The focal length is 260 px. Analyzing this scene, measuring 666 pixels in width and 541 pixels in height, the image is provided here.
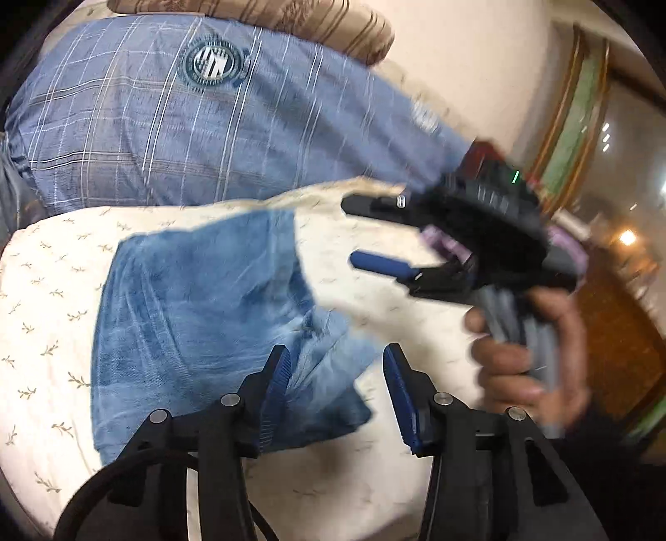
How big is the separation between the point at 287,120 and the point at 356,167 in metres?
0.229

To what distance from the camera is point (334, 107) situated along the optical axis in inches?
21.40

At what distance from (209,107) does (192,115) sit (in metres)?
0.040

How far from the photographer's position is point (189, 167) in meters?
0.441

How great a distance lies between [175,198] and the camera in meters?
0.449

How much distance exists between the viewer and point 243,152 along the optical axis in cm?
48.5

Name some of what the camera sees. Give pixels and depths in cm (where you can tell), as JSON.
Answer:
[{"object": "blue plaid pillow", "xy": [167, 125], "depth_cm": 38.1}, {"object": "folded jeans", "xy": [200, 316]}, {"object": "bed", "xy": [50, 291]}]

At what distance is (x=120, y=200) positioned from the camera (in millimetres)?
383

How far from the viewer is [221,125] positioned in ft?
1.427

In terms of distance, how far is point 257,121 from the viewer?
467 millimetres

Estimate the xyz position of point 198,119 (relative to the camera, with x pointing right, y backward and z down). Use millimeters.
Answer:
(-291, -409, -346)

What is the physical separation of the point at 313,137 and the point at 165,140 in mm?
349

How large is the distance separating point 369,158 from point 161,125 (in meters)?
0.541

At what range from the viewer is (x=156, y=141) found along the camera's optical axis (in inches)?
15.11

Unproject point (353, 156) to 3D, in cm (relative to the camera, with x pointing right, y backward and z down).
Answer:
(4.7, -62.2, -33.2)
